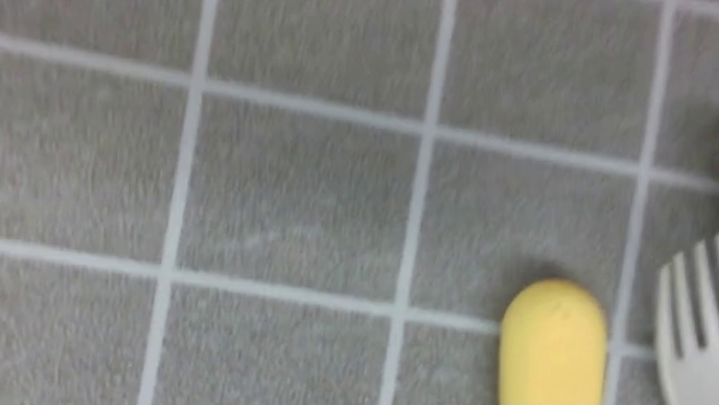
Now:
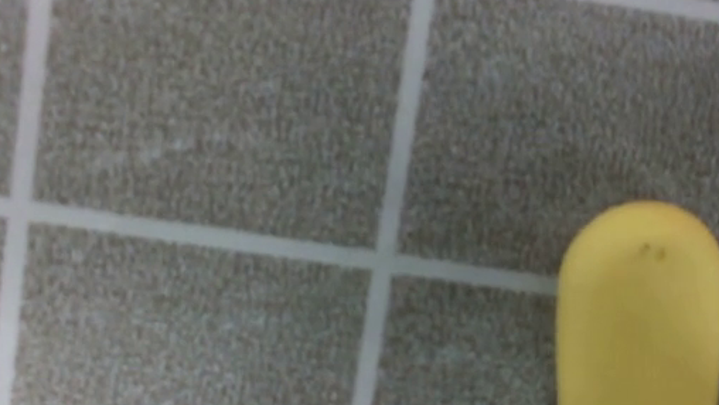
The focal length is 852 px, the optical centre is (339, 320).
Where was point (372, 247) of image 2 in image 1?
[393, 302]
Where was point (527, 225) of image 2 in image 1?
[490, 292]
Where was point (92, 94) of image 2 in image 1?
[217, 203]
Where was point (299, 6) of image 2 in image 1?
[347, 152]
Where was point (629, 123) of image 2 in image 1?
[553, 229]
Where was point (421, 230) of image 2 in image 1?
[423, 292]
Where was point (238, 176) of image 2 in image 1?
[307, 255]
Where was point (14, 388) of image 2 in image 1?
[157, 390]
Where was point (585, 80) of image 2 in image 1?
[525, 203]
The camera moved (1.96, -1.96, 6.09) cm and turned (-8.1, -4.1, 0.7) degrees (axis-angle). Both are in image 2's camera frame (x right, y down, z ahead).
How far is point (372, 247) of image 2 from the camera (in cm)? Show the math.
Match in image 1: (393, 302)
Lens distortion: small
Corrected for the turn = (393, 302) rotated by (8.1, 4.1, -0.7) degrees = (455, 179)
Parallax in x = 455 - 372 = 83 px
Pixels from centre = 455 - 339 = 116 px
Depth = (focal length * move right - pixels from centre * move ahead) / parallax = (852 * 1.96 - 116 * 6.09) / 83 = (1669.92 - 706.44) / 83 = 963.48 / 83 = 11.6 cm
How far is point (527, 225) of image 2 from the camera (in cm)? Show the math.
Match in image 1: (490, 292)
Lens distortion: small
Corrected for the turn = (490, 292) rotated by (8.1, 4.1, -0.7) degrees = (556, 166)
Parallax in y = 166 - 225 = -59 px
Pixels from centre = 166 - 320 = -154 px
Depth = (focal length * move down - pixels from centre * move ahead) / parallax = (852 * (-1.96) - (-154) * 6.09) / (-59) = (-1669.92 - (-937.86)) / (-59) = -732.06 / (-59) = 12.4 cm
